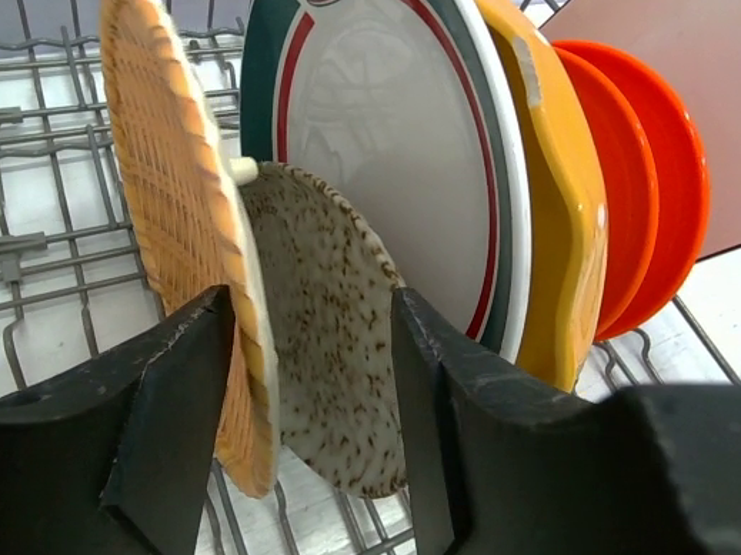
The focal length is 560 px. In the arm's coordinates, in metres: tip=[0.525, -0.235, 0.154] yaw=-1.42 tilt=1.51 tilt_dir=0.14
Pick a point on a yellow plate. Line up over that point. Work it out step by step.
Yellow plate: pixel (561, 159)
Where the gripper would land: (247, 439)
Error right in the image ≈ 0.052 m
Error up in the image ≈ 0.021 m
Image right, in the arm's axes = (cos(yaw), sin(yaw)) = (cos(-1.42), sin(-1.42)) = (0.150, -0.989)
Image up, in the arm's axes = (-sin(yaw), cos(yaw)) = (0.989, 0.150)
Move = error right · image right + error up · image up = 0.052 · (0.150, -0.989) + 0.021 · (0.989, 0.150) = (0.029, -0.048) m
New position = tip + move = (0.525, -0.235) + (0.029, -0.048) = (0.554, -0.283) m
Length of the move = √(0.029² + (-0.048)²) = 0.056 m
Lined up before the move (within 0.02 m)? 0.056 ≥ 0.02, so no
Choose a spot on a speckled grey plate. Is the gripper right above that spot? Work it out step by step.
Speckled grey plate: pixel (330, 274)
Where the gripper would land: (247, 439)
Error right in the image ≈ 0.014 m
Error up in the image ≈ 0.030 m
Image right, in the arm's axes = (cos(yaw), sin(yaw)) = (cos(-1.42), sin(-1.42)) = (0.150, -0.989)
Image up, in the arm's axes = (-sin(yaw), cos(yaw)) = (0.989, 0.150)
Move = error right · image right + error up · image up = 0.014 · (0.150, -0.989) + 0.030 · (0.989, 0.150) = (0.032, -0.009) m
New position = tip + move = (0.525, -0.235) + (0.032, -0.009) = (0.557, -0.244) m
Length of the move = √(0.032² + (-0.009)²) = 0.033 m
Lined up (within 0.02 m)? 0.033 ≥ 0.02, so no
